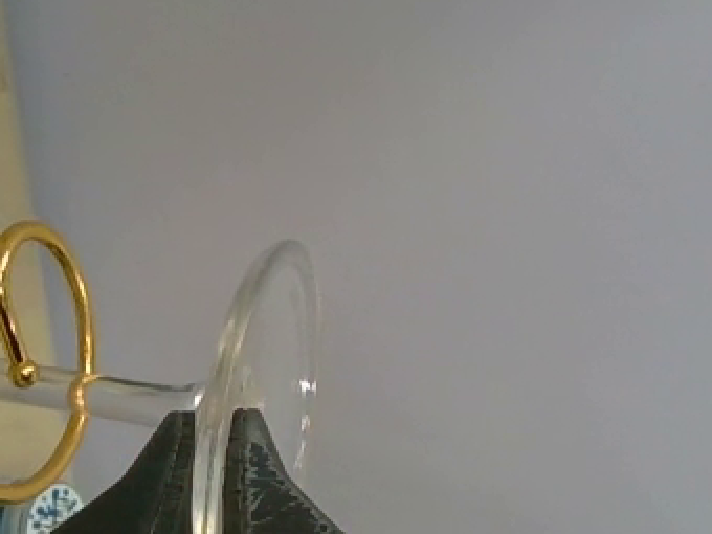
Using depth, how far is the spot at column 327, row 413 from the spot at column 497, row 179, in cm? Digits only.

21.0

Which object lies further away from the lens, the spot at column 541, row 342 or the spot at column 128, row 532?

spot at column 541, row 342

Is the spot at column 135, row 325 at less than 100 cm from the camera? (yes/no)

Yes

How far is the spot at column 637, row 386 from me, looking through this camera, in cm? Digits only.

55.5

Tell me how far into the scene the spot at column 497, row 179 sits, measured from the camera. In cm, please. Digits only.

56.0

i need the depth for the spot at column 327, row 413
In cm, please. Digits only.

61.0

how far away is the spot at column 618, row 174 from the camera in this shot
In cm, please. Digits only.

54.0

